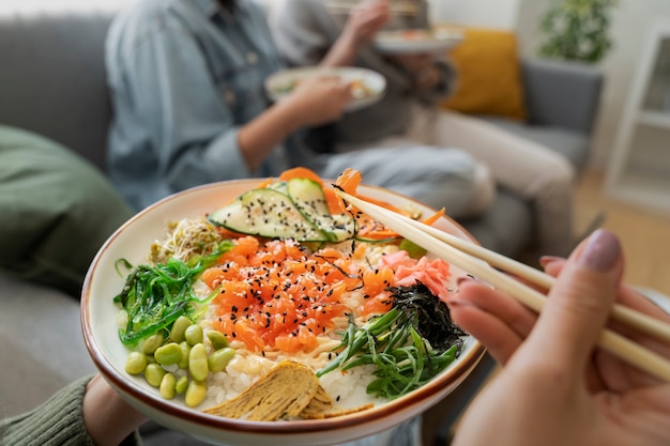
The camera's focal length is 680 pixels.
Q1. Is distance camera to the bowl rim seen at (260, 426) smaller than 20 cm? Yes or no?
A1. No.

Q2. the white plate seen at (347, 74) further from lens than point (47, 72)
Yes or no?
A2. Yes.

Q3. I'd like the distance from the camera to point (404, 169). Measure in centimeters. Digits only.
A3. 123.0

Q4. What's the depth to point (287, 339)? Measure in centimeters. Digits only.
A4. 50.5

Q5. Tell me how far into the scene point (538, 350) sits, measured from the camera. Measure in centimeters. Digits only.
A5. 38.1

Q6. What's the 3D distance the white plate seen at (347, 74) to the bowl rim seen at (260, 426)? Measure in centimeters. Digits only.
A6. 100.6

